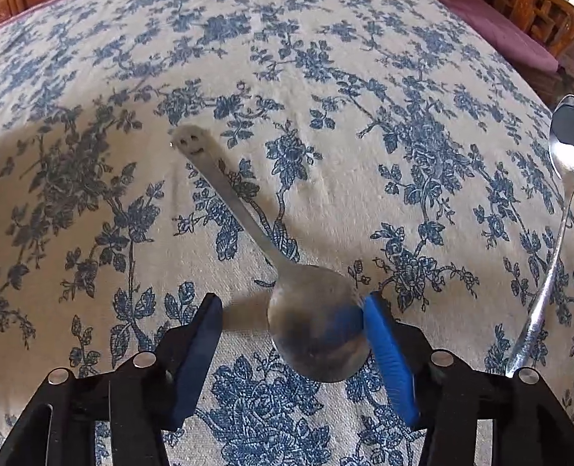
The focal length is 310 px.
> Judging from the image, how far is pixel 79,57 from pixel 326,355?
(A) 32.5 cm
(B) 57.8 cm
A
> Straight-line distance, pixel 221,204 to pixel 53,49?
(A) 31.2 cm
(B) 21.8 cm
A
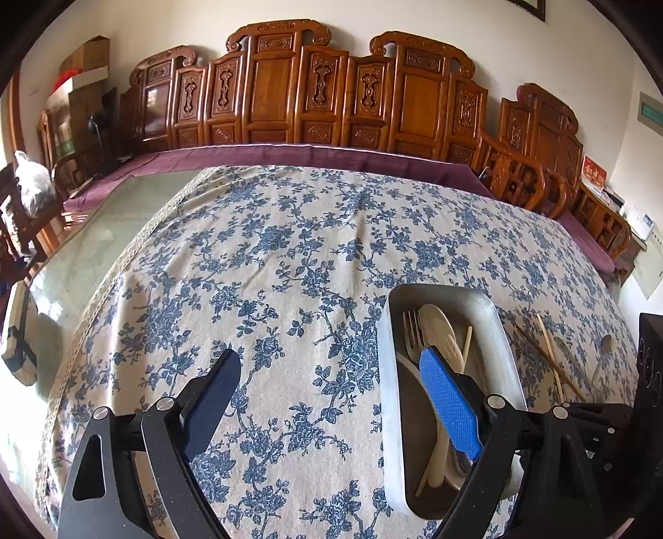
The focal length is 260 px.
> Judging from the image, how far is pixel 216,413 from pixel 221,197?
(A) 44.7 cm
(B) 15.4 cm
(C) 26.2 cm
(D) 76.2 cm
A
> Straight-line distance, pixel 525,158 to pixel 145,232?
(A) 111.7 cm
(B) 73.7 cm
A
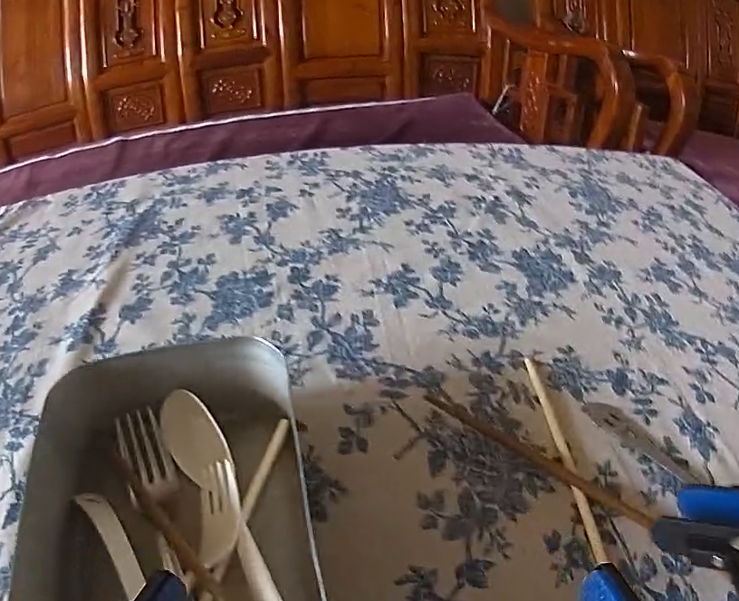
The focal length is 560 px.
> Judging from the image, how far is pixel 511,2 from pixel 298,290?
(A) 114.1 cm
(B) 184.6 cm
(C) 43.6 cm
(D) 70.5 cm
A
> Straight-line distance, pixel 326,68 to pixel 113,333?
(A) 97.8 cm
(B) 61.9 cm
A
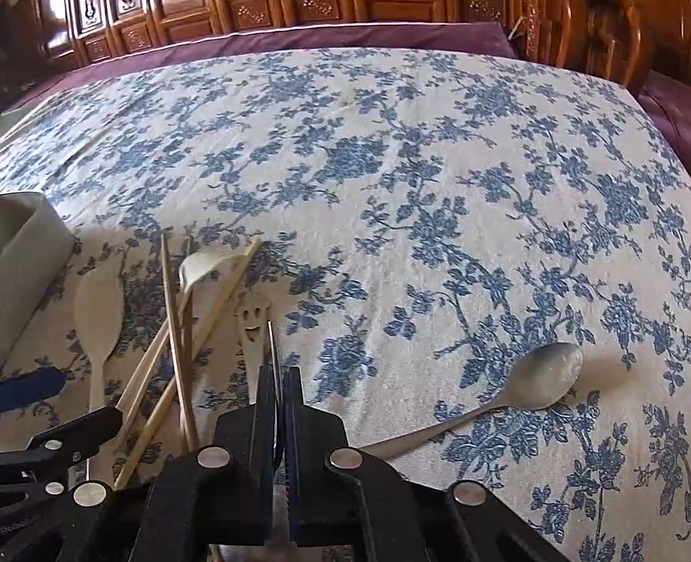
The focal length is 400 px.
> Judging from the image, how far is pixel 483,207 from pixel 400,62?
(A) 55.8 cm
(B) 28.6 cm
B
> Straight-line distance, pixel 9,18 to pixel 341,464?
(A) 455.2 cm
(B) 322.5 cm
(C) 161.9 cm
(D) 228.5 cm
D
